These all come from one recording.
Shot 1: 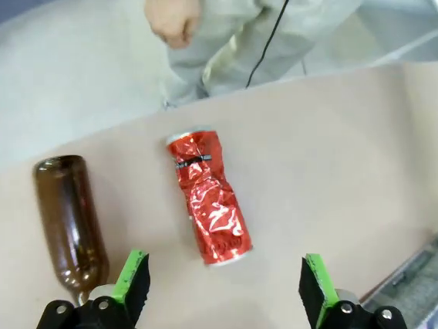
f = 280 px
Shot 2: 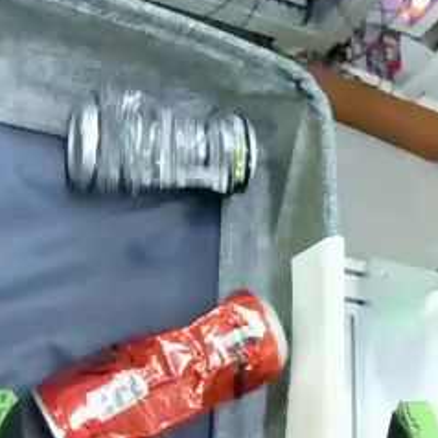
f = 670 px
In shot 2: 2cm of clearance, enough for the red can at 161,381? nope
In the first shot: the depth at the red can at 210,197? Depth: 24.4cm.
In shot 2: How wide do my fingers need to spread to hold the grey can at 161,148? Looks like 5.5cm.
